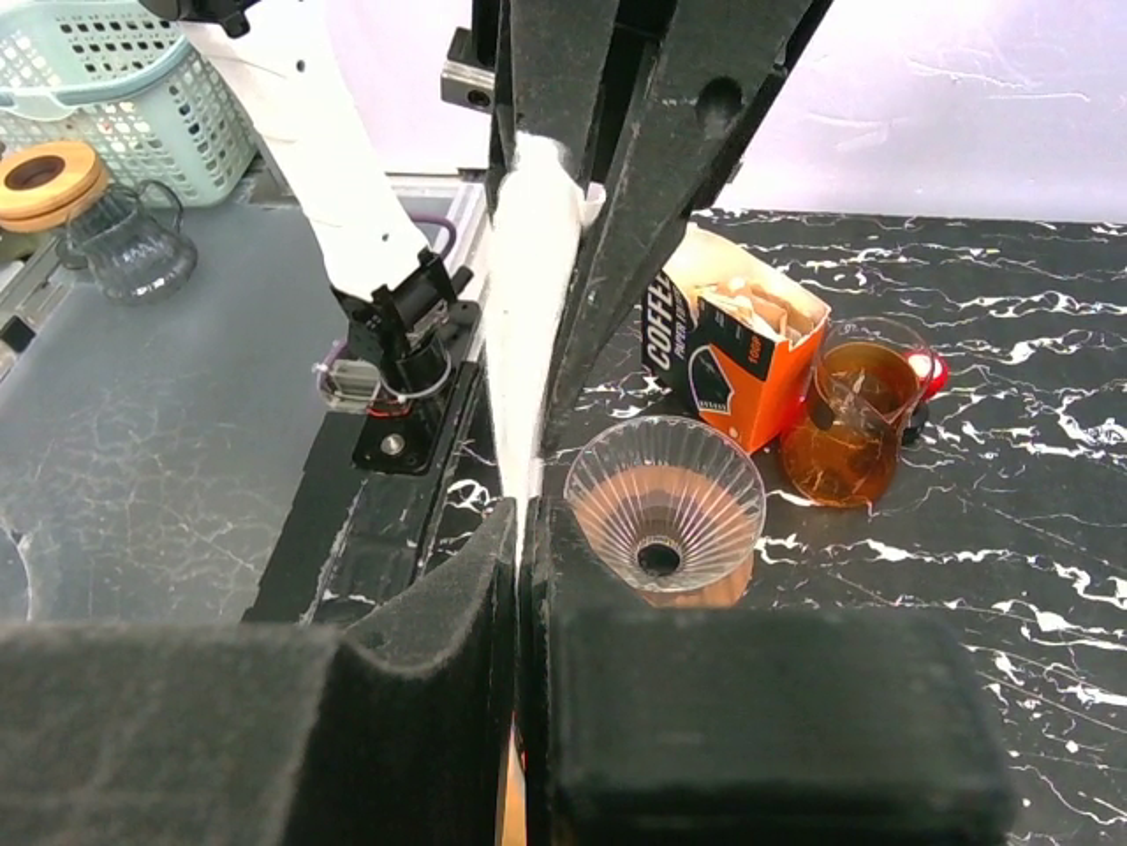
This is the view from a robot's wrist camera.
- How much is the width of the pitcher at (x=839, y=450)? Tell me briefly.
- Around 66 mm across.
- Work out how far the filter at (x=666, y=497) is from the pitcher at (x=839, y=450). Tell me briefly.
- 175 mm or so.
- Who is nearer to the camera, the filter at (x=666, y=497) or the pitcher at (x=839, y=450)? Tell me briefly.
- The filter, it seems.
